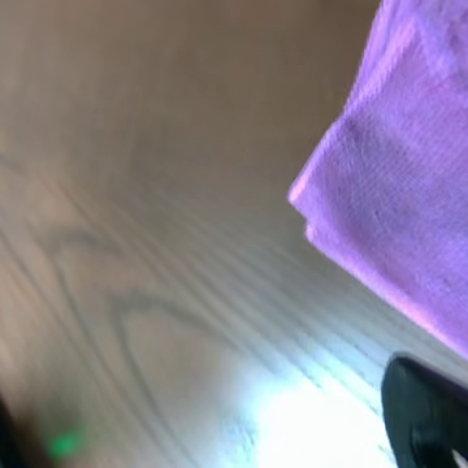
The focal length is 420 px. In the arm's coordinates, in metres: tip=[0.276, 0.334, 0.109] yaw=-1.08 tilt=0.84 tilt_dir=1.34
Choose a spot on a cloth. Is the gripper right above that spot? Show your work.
Cloth: at (441, 194)
Where the gripper would land: (341, 331)
Offset right in the picture: about 0.044 m
Offset up in the picture: about 0.049 m
Picture right, in the arm's axes = (cos(yaw), sin(yaw)) = (cos(-1.08), sin(-1.08)) = (0.471, -0.882)
Picture up, in the arm's axes = (-sin(yaw), cos(yaw)) = (0.882, 0.471)
Move = offset right * picture right + offset up * picture up = 0.044 * (0.471, -0.882) + 0.049 * (0.882, 0.471) = (0.064, -0.016) m
Target = tip + move = (0.276, 0.334) + (0.064, -0.016) = (0.340, 0.318) m
Distance to move = sqrt(0.064^2 + (-0.016)^2) = 0.066 m
Lined up (within 0.02 m)? 0.066 >= 0.02, so no
